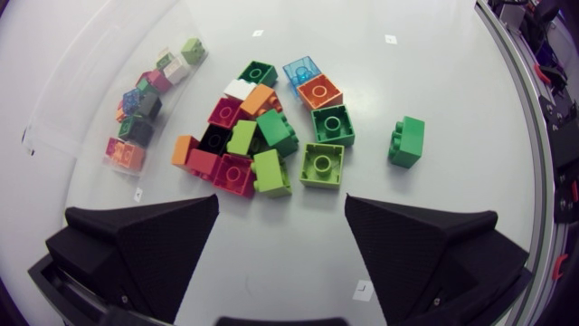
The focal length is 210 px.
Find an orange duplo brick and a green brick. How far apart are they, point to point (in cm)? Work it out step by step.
Orange duplo brick: pixel (262, 100), depth: about 18.4 cm
Green brick: pixel (404, 152), depth: about 13.4 cm
Gap in the image plane: about 11.9 cm
Depth gap = 18.4 - 13.4 = 5.0 cm
Distance = sqrt(gap in the image plane^2 + depth gap^2) = sqrt(11.9^2 + 5.0^2) = 12.9 cm
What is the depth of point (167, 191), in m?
0.212
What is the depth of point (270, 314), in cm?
13.6
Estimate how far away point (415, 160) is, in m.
0.136
